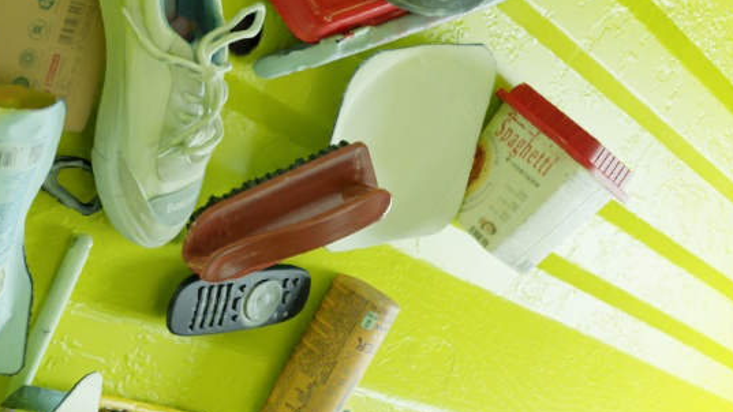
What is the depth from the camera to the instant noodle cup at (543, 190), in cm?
103.4
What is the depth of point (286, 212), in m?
0.827
